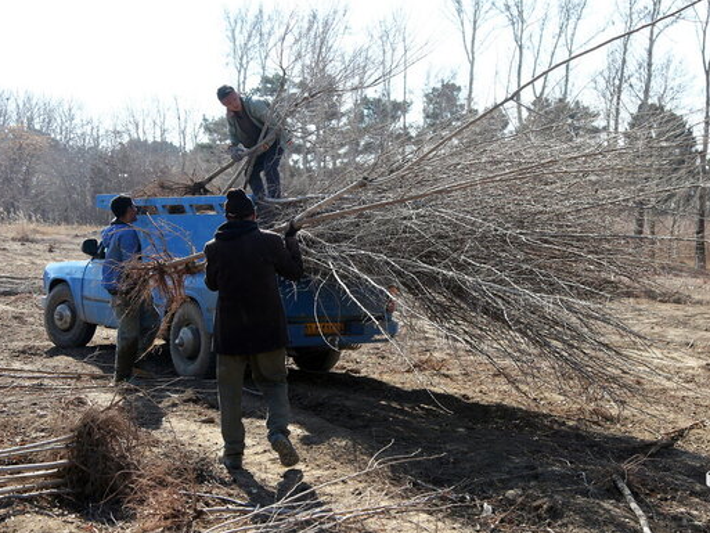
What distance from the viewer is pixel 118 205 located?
24.0ft

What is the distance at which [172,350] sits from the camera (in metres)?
7.68

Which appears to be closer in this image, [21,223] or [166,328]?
[166,328]

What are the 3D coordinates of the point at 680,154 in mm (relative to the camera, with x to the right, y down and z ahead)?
(2389, -823, 5812)

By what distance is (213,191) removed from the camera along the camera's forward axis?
8.88 metres

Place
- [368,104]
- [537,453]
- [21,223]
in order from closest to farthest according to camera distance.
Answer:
[537,453] → [368,104] → [21,223]

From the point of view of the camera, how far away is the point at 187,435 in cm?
589

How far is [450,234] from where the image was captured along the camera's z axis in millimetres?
5691

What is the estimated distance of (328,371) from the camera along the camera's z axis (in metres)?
8.25

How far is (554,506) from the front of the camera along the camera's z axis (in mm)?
4307

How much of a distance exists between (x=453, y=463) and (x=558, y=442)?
88 cm

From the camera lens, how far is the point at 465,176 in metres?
6.00

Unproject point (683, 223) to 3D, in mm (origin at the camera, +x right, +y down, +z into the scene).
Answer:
(2416, -315, 5843)

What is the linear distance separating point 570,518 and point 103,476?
8.32ft

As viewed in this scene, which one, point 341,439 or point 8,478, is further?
point 341,439

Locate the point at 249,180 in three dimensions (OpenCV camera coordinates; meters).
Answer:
(-1.03, -0.84, 7.95)

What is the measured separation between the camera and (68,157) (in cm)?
5271

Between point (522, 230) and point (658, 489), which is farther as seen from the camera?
point (522, 230)

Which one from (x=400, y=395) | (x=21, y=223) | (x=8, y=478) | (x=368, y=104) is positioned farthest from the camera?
(x=21, y=223)

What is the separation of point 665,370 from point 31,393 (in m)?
5.92

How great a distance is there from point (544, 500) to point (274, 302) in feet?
6.70

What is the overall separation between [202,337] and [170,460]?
2.30 metres

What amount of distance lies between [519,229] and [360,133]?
8.55 ft
